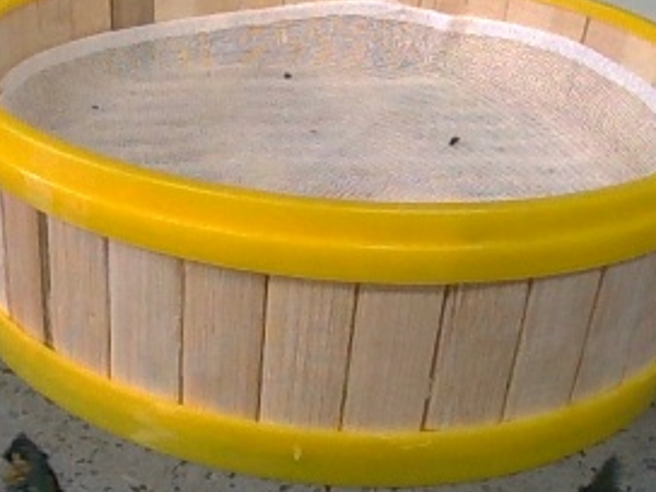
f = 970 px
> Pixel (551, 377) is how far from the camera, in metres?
The camera is 0.213 m from pixel (551, 377).
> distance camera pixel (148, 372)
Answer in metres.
The depth is 0.205 m.
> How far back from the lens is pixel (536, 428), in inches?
8.5 in or so.
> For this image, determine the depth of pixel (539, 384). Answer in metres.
Maybe 0.212 m.
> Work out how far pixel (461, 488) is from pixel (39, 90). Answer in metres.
Close to 0.181 m.
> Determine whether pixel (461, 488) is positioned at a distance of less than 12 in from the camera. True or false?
true
